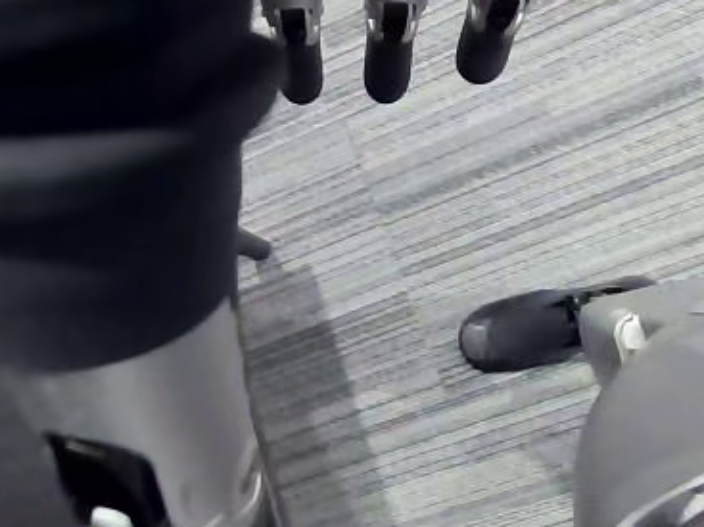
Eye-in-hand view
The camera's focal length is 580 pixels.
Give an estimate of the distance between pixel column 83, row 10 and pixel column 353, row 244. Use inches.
approx 24.2 in
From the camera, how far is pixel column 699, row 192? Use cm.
Its depth is about 56.0 cm.
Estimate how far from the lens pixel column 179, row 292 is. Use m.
Approximately 0.060 m.
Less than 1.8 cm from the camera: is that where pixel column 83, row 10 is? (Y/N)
N
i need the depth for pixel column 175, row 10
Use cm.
4.3 cm.
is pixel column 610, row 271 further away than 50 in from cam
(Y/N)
N
